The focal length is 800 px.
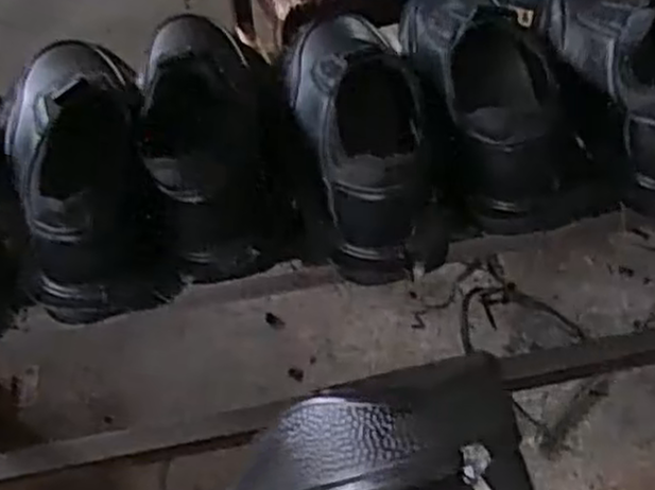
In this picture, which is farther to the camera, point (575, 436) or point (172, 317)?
point (172, 317)

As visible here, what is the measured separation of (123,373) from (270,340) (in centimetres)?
22.9

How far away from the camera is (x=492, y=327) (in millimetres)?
1238

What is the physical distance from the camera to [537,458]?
104.8cm

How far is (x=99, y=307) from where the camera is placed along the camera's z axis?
0.523 m

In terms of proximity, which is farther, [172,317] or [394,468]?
[172,317]

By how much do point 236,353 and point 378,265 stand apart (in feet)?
2.676

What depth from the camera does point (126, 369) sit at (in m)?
1.247

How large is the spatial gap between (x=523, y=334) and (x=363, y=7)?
568 mm

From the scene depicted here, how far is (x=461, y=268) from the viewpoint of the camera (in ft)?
4.251

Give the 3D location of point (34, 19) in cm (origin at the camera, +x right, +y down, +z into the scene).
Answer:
(-71.9, -55.6, 199.2)

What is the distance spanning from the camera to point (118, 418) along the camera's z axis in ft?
4.090

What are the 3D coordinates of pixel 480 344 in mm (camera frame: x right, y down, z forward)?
(238, 155, 1234)

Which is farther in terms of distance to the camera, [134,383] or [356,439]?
[134,383]

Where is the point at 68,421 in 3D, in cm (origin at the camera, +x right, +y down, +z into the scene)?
(-38.2, 26.1, 121.1)

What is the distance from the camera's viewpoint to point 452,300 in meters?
1.276

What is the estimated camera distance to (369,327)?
1.284 m

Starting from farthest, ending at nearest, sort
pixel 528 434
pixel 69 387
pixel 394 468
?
1. pixel 69 387
2. pixel 528 434
3. pixel 394 468

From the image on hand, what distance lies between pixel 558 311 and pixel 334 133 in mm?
804

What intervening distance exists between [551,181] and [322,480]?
0.357 m

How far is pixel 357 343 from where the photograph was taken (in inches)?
50.64

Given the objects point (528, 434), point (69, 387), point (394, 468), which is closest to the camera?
point (394, 468)

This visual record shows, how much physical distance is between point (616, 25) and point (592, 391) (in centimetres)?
68.0
